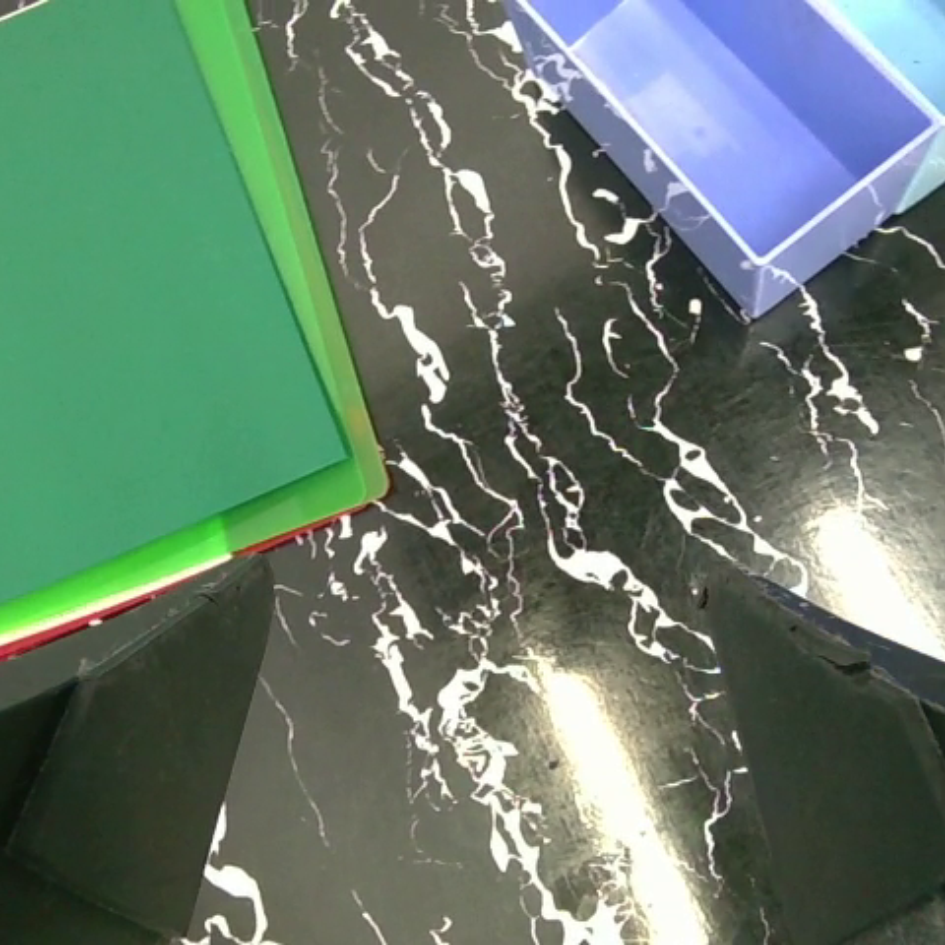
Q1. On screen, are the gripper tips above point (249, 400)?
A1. No.

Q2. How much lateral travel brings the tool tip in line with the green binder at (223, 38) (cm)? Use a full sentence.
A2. The sideways correction needed to align the end effector with the green binder at (223, 38) is 15.0 cm left.

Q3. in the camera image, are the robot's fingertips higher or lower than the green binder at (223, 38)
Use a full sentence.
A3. In the camera image, the robot's fingertips appear lower than the green binder at (223, 38).

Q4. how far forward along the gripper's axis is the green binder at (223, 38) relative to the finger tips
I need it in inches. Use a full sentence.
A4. Counting only the direction the gripper points, the green binder at (223, 38) is ahead of the jaw tips by 14.4 in.

